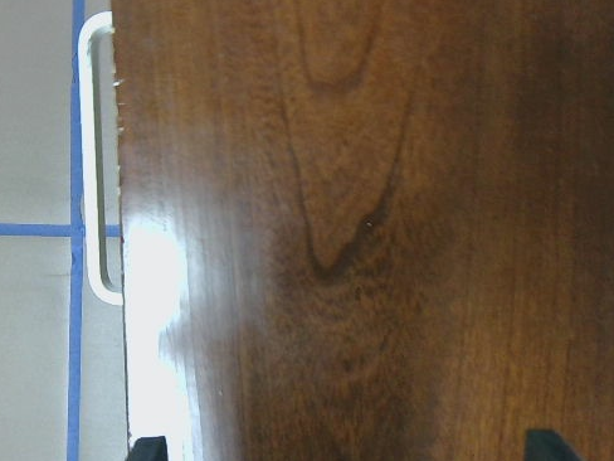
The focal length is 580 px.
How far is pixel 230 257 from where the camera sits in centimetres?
28.4

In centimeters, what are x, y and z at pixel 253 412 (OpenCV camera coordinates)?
(-2.7, 9.1, 29.1)

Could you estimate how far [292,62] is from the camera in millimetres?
278

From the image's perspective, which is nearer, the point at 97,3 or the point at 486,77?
the point at 486,77

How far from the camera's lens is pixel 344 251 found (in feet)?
0.939

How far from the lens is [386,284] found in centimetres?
28.8

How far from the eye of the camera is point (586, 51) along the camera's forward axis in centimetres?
28.3

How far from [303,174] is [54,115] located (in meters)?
0.303

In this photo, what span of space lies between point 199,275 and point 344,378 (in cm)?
8.8

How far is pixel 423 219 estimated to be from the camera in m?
0.286

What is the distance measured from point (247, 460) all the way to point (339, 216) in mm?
131

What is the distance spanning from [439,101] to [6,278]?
400mm

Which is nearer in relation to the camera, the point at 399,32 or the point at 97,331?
the point at 399,32

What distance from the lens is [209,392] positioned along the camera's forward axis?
28.9cm

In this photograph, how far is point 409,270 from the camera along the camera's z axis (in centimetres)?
28.8

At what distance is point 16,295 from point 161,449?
41.7 cm

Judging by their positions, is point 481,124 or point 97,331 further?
point 97,331

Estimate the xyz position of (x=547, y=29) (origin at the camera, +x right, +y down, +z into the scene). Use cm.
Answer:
(11.5, -9.6, 28.1)

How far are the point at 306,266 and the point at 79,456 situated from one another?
349 millimetres

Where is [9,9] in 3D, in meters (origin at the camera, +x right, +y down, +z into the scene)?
(-0.248, -0.184, 0.482)

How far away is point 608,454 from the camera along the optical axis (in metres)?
0.300
